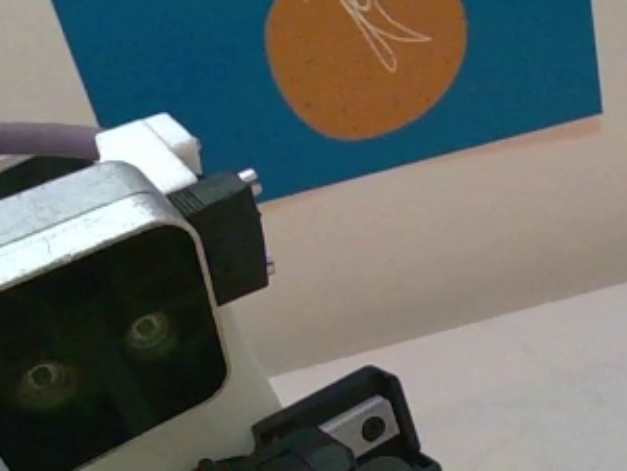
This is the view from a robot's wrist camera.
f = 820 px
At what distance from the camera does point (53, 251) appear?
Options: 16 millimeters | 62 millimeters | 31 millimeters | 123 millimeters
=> 123 millimeters
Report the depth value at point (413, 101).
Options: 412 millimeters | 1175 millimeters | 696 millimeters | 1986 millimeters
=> 696 millimeters
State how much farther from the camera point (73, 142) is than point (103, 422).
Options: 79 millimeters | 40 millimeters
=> 40 millimeters
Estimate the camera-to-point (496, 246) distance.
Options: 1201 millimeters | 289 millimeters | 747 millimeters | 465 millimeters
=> 747 millimeters
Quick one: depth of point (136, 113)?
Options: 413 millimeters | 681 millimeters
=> 681 millimeters
